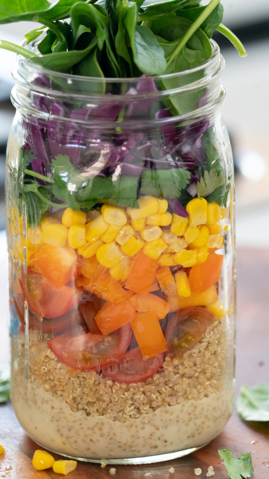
To fit around the yellow corn kernel at [144, 208], the fingers should spread 8 mm.
Tip to tip, the glass mason jar at [121, 263] measures about 160 mm.
Based on the photo, the length of the yellow corn kernel at [144, 208] is estimated at 13 mm.
The width of the glass mason jar at [121, 263] is 94 mm.
Based on the photo, the length of the mason jar rim at [122, 80] is estimated at 83 mm.
